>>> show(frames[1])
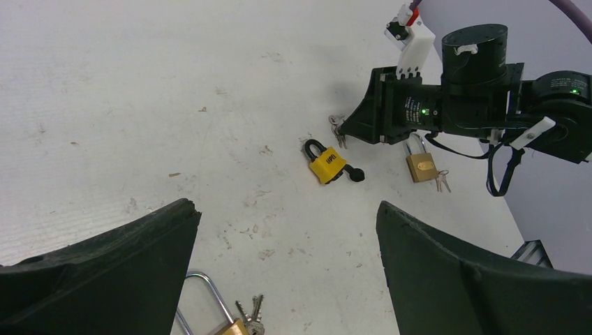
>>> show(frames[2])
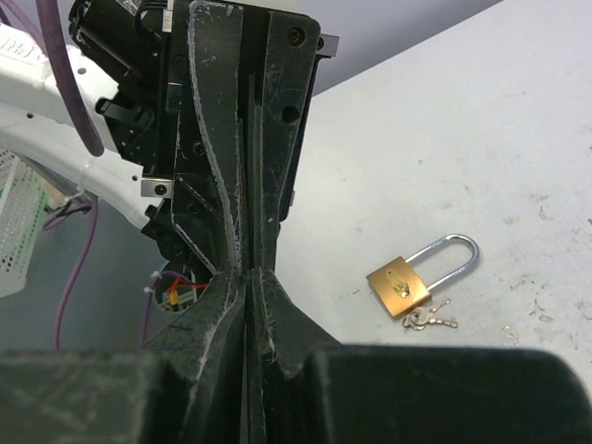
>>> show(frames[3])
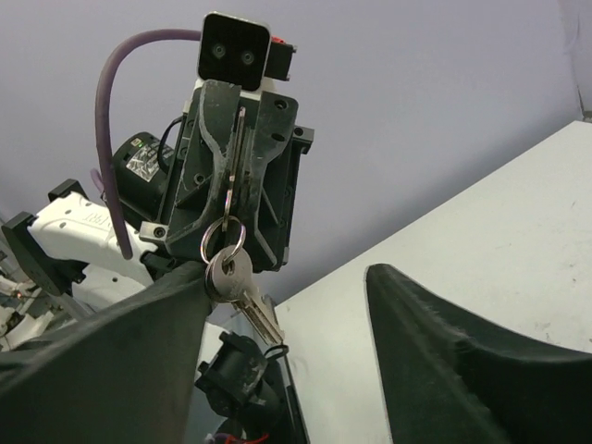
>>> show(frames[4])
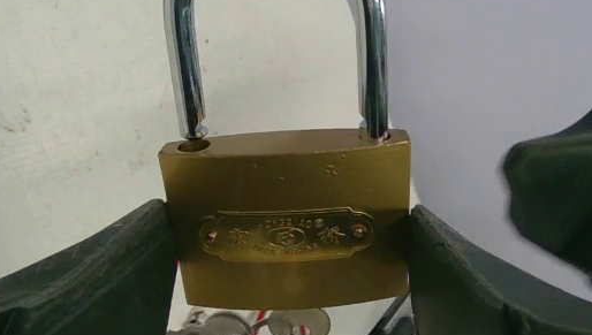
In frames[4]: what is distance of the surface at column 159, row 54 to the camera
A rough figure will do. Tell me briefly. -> About 40 cm from the camera.
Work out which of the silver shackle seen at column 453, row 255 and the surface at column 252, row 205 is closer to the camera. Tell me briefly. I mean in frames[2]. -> The surface at column 252, row 205, it seems.
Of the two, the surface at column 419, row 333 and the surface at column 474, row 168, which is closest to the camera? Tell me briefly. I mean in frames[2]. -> That's the surface at column 419, row 333.
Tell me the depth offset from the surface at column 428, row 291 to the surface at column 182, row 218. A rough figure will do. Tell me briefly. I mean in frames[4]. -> It's 2 cm farther away.
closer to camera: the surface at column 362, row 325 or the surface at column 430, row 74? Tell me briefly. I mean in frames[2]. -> Going with the surface at column 362, row 325.
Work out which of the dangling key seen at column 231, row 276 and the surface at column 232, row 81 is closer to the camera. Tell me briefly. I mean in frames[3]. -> The dangling key seen at column 231, row 276, by the look of it.
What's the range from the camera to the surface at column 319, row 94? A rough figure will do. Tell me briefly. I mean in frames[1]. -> Looks like 49 cm.
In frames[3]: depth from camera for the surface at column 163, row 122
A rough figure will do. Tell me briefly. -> I'd estimate 67 cm.
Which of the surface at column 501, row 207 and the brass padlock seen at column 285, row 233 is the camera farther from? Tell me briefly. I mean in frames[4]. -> The more distant is the surface at column 501, row 207.
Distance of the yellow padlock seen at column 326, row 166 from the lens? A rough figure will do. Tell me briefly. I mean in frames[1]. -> 42 cm.
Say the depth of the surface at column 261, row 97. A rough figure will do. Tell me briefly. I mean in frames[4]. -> Close to 49 cm.
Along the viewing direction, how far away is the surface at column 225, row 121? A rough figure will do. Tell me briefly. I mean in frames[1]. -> Looks like 39 cm.
